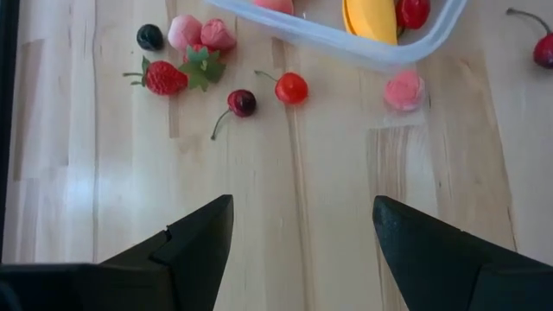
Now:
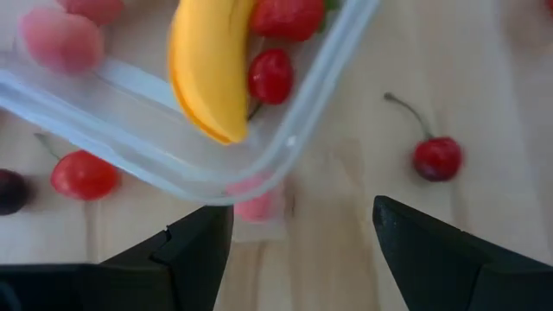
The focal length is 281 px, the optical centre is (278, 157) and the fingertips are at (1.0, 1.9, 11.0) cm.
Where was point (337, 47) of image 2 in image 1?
out of view
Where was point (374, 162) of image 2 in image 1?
[497, 64]
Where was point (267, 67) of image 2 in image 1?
[410, 1]
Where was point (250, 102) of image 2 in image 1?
[396, 29]
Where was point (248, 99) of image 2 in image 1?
[397, 25]
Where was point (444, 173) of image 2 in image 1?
out of view
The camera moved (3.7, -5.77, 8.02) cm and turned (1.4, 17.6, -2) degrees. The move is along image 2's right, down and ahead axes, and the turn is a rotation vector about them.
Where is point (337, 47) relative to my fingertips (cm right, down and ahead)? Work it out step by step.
In image 1: out of view, so can't triangulate
Depth by eye ≈ 15.9 cm
Right of the camera = (x - centre x) * depth / focal length = (337 - 278) * 15.9 / 281 = 3.3 cm
Down from the camera = (y - centre y) * depth / focal length = (47 - 157) * 15.9 / 281 = -6.2 cm
From the fingertips = (right, down, depth) - fingertips = (3.3, -6.2, 15.9) - (1.0, 1.9, 11.0) = (2.3, -8.1, 4.9) cm
Between the fingers? no
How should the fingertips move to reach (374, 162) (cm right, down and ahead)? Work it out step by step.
In image 1: (497, 64)
Lens distortion: small
With the camera's turn undone = (497, 64) rotated by (-1.4, -17.6, 2) degrees = (384, 91)
Disparity in y = 91 - 162 = -71 px
Pixels from centre = 91 - 157 = -66 px
Depth = (focal length * move down - pixels from centre * move ahead) / disparity = (281 * (-5.77) - (-66) * 8.02) / (-71) = (-1621.37 - (-529.32)) / (-71) = -1092.05 / (-71) = 15.4 cm
Right of the camera = (x - centre x) * depth / focal length = (374 - 278) * 15.4 / 281 = 5.3 cm
Down from the camera = (y - centre y) * depth / focal length = (162 - 157) * 15.4 / 281 = 0.3 cm
From the fingertips = (right, down, depth) - fingertips = (5.3, 0.3, 15.4) - (1.0, 1.9, 11.0) = (4.3, -1.6, 4.4) cm
Between the fingers? no
